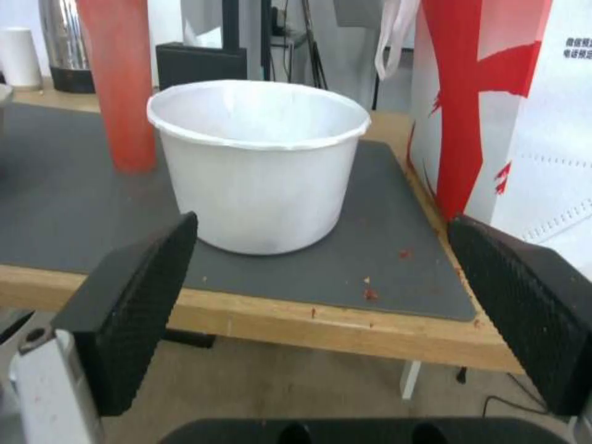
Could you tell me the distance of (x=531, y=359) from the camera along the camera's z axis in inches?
3.37

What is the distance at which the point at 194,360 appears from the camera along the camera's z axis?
3.950 ft

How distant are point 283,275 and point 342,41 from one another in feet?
10.225

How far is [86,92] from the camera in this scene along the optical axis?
0.737 meters

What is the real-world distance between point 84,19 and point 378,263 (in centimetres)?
38.1

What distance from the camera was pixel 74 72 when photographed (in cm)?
71.3

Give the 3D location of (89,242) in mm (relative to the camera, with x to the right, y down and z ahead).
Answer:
(-208, 15, 296)

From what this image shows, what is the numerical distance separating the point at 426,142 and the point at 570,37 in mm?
184

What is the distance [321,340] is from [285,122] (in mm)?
249

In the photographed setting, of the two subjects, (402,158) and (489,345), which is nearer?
(489,345)

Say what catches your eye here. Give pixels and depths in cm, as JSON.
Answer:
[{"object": "takeout bag", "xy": [525, 105], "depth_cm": 23.2}, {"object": "white round bowl", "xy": [259, 164], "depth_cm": 23.7}, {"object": "red drink cup", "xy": [121, 81], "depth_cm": 35.8}]

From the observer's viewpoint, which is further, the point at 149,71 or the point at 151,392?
the point at 151,392

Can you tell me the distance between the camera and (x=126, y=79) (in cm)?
35.9

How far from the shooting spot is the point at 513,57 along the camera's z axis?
0.235m

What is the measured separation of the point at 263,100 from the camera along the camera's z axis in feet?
1.360

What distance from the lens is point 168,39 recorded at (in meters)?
0.809

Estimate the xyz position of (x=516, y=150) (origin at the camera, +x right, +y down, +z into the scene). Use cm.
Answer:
(18.0, -4.4, 24.4)

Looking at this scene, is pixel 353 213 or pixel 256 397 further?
pixel 256 397
